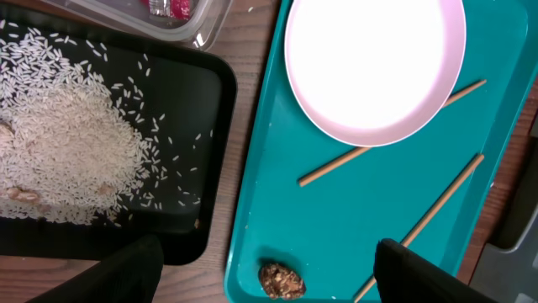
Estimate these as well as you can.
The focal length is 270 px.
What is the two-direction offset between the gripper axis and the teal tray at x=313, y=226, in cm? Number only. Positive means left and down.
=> -5.0, 14.1
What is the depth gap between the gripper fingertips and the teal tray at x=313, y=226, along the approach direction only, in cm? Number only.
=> 17.1
